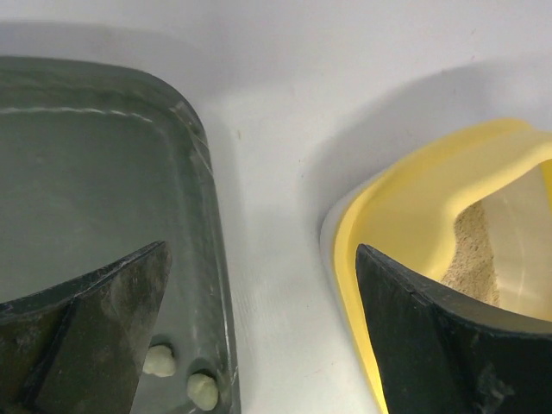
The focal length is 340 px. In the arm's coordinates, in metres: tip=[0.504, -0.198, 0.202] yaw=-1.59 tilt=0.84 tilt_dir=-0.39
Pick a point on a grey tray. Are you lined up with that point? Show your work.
Grey tray: at (106, 176)
Where the gripper would land if it went straight down: (217, 217)
Error right in the image ≈ -0.086 m
Error up in the image ≈ 0.033 m
Image right, in the arm's axes = (cos(yaw), sin(yaw)) = (cos(-1.59), sin(-1.59)) = (-0.019, -1.000)
Image up, in the arm's axes = (-sin(yaw), cos(yaw)) = (1.000, -0.019)
Move = error right × image right + error up × image up = -0.086 × (-0.019, -1.000) + 0.033 × (1.000, -0.019) = (0.035, 0.085) m
Target = tip + move = (0.504, -0.198) + (0.035, 0.085) = (0.539, -0.113) m
Distance to move = √(0.035² + 0.085²) = 0.092 m
Lined up (within 0.02 m)? 0.092 ≥ 0.02, so no
